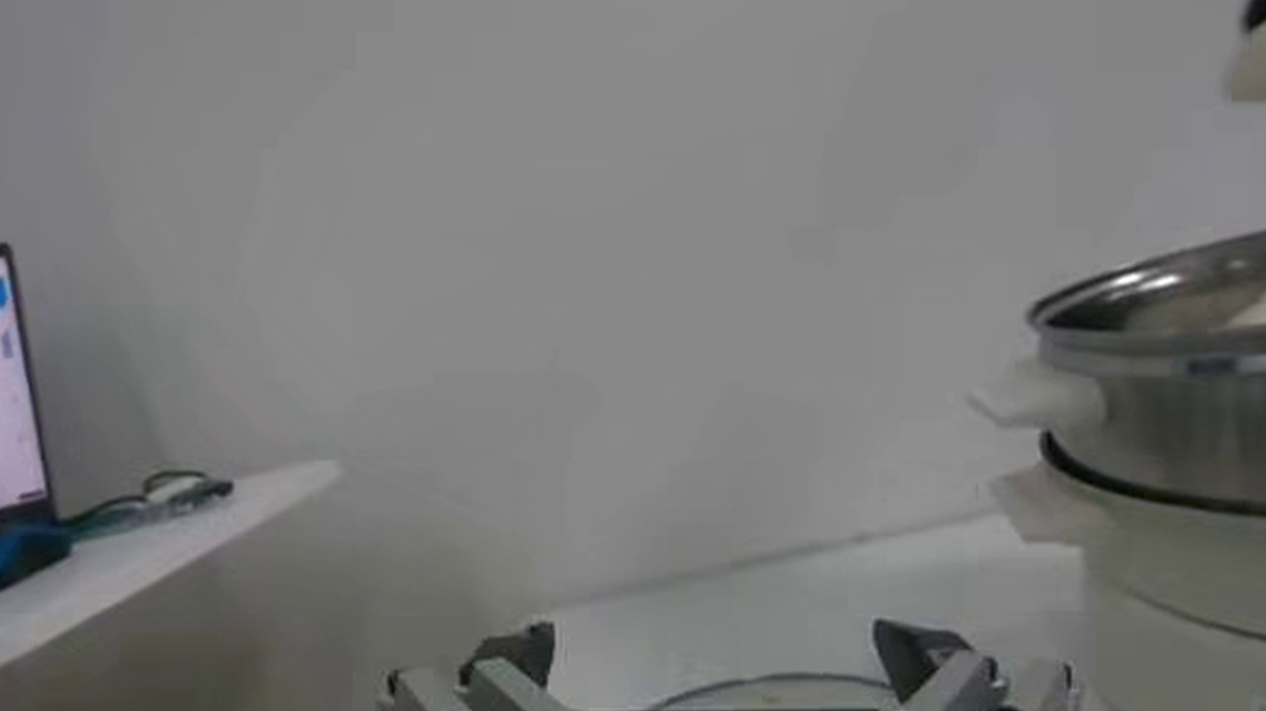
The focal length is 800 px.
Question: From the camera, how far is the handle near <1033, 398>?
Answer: about 14.5 inches

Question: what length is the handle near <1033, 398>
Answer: about 2.5 inches

